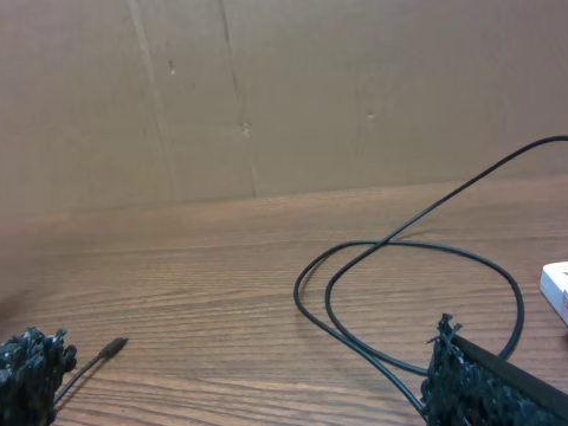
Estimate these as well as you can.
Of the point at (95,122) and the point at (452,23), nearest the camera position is the point at (452,23).
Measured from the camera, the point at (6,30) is 59cm away.
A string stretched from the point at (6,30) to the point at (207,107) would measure 37cm.
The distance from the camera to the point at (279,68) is 57cm.
